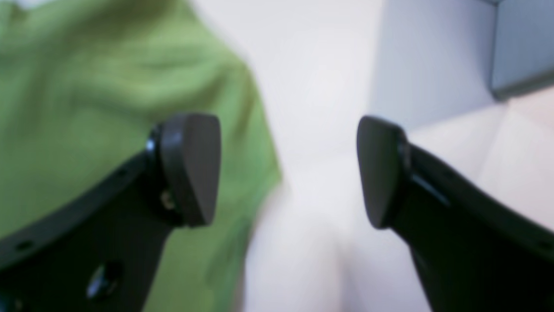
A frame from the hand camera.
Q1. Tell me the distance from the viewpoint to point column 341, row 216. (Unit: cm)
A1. approximately 23.1 cm

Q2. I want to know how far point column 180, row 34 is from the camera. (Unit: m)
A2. approximately 0.222 m

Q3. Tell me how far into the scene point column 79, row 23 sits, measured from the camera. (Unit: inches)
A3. approximately 8.2 in

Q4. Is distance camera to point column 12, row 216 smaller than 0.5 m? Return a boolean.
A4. true

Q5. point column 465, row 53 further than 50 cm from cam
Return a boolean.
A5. false

